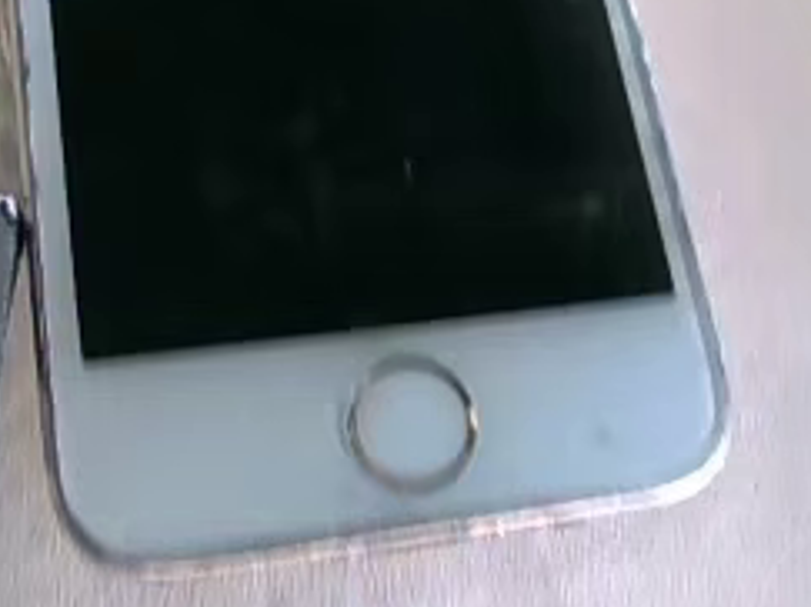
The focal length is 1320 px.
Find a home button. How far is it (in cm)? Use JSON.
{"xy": [412, 411], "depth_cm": 10.8}
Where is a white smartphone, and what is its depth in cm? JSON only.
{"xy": [368, 278], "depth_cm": 11.0}
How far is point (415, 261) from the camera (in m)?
0.112
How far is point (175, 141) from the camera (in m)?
0.110
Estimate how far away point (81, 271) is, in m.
0.105
